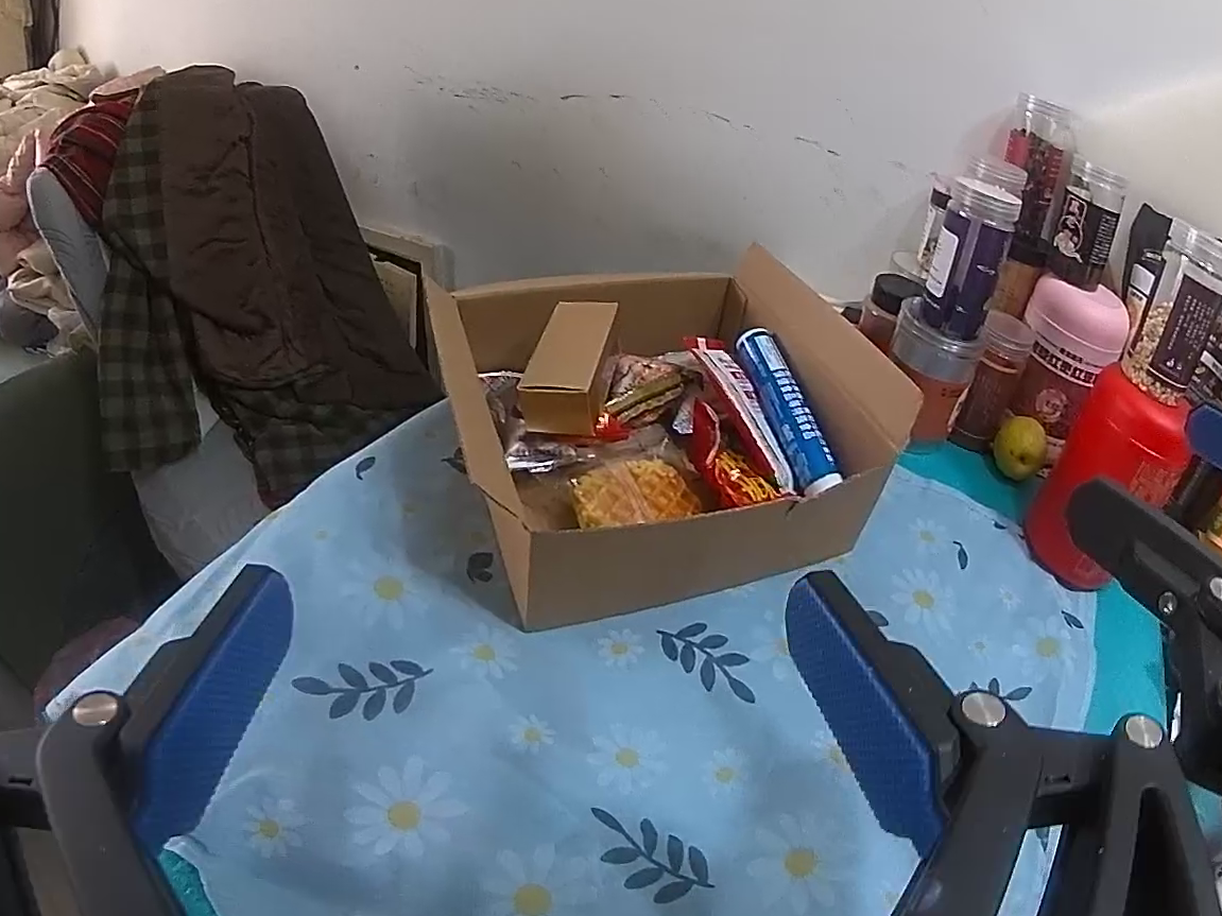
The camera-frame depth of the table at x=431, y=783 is 0.27 metres.
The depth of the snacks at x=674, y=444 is 0.45 metres.
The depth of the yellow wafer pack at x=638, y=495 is 0.39 metres.
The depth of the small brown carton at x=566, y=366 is 0.40 metres.
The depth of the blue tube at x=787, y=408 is 0.43 metres.
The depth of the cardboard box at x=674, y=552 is 0.33 metres.
